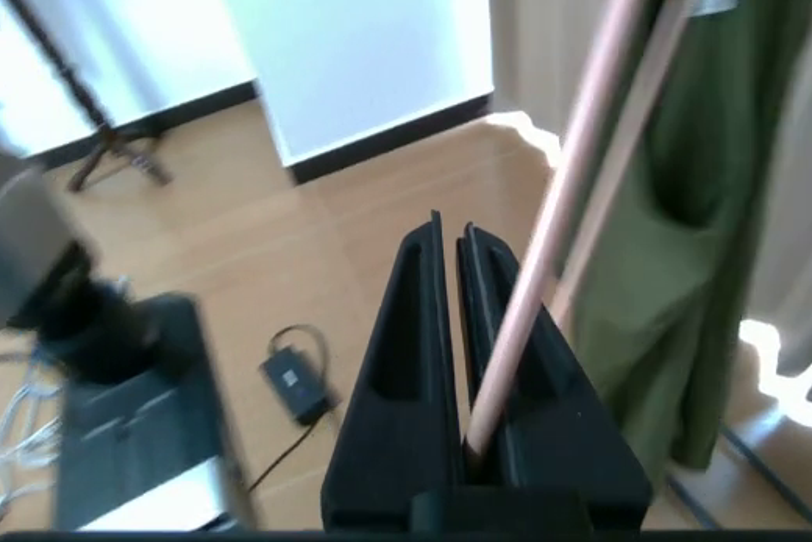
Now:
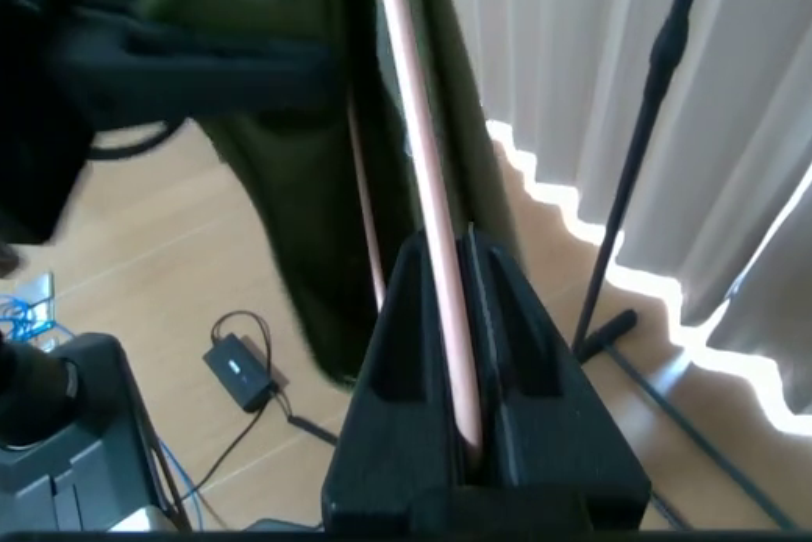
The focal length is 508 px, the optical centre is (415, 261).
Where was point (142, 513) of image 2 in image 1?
[206, 465]
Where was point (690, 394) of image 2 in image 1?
[784, 451]
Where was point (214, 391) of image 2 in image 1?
[266, 403]
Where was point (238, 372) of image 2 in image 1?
[292, 385]
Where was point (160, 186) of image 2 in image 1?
[235, 204]
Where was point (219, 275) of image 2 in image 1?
[282, 290]
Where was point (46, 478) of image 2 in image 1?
[115, 422]
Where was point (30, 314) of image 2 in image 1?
hidden
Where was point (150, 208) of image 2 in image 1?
[224, 223]
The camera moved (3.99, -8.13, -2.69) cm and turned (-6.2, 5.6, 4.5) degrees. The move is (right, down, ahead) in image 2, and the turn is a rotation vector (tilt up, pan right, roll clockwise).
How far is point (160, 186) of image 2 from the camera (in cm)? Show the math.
Same point in image 1: (235, 204)
Lens distortion: small
Without the rotation = (235, 204) rotated by (6.2, -5.6, -4.5) degrees = (167, 161)
Disparity in y = 161 − 186 = -25 px
Pixels from centre = 161 − 261 = -100 px
Depth = (focal length × move down − pixels from centre × move ahead) ÷ disparity = (508 × (-8.13) − (-100) × (-2.69)) ÷ (-25) = (-4130.04 − 269) ÷ (-25) = -4399.04 ÷ (-25) = 176.0 cm
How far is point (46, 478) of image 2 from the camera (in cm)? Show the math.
Same point in image 1: (115, 422)
Lens distortion: small
Without the rotation = (115, 422) rotated by (6.2, -5.6, -4.5) degrees = (67, 397)
Disparity in y = 397 − 478 = -81 px
Pixels from centre = 397 − 261 = 136 px
Depth = (focal length × move down − pixels from centre × move ahead) ÷ disparity = (508 × (-8.13) − 136 × (-2.69)) ÷ (-81) = (-4130.04 − (-365.84)) ÷ (-81) = -3764.2 ÷ (-81) = 46.5 cm
